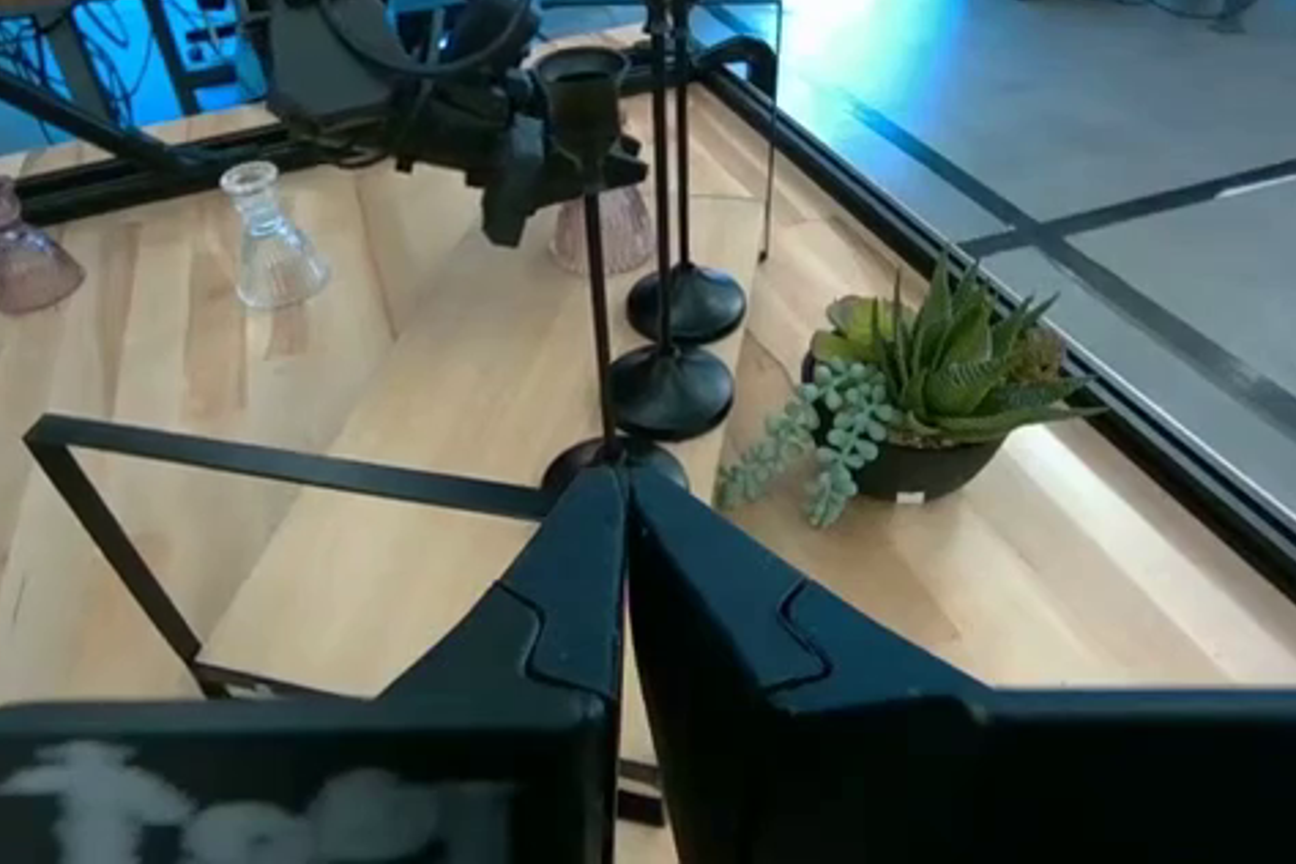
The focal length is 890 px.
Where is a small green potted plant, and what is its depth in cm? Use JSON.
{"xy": [930, 375], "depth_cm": 39.4}
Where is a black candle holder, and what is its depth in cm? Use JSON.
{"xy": [578, 72], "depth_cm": 37.5}
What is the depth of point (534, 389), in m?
0.481
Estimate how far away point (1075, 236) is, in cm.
205.2
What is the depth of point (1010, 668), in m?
0.378
